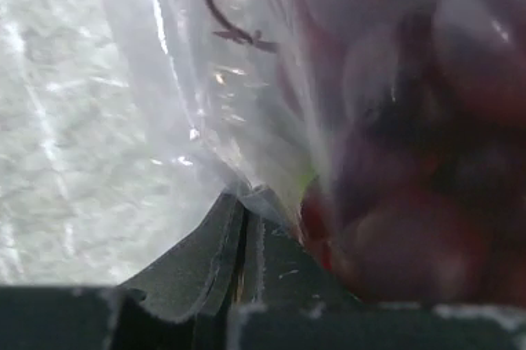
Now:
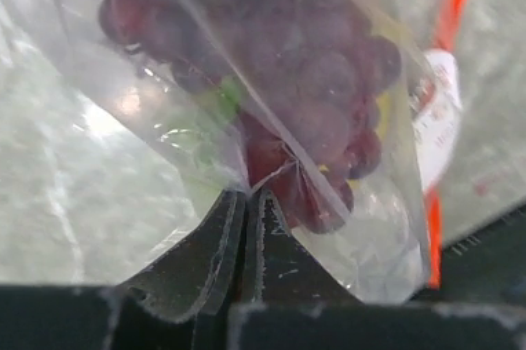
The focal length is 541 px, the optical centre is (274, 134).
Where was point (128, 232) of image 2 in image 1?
hidden
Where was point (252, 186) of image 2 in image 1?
moved
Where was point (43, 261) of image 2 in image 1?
hidden
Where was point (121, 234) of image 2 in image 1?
hidden
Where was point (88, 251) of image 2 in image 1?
hidden
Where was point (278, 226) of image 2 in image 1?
on the gripper
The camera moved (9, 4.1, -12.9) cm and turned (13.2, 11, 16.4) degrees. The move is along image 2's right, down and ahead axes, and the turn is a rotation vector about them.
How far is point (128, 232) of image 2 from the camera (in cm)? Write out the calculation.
Same point in image 1: hidden, so can't triangulate
Estimated depth ≈ 32.4 cm
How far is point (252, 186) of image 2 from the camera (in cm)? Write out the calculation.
Same point in image 1: it moved, so can't triangulate
Estimated depth ≈ 14.5 cm
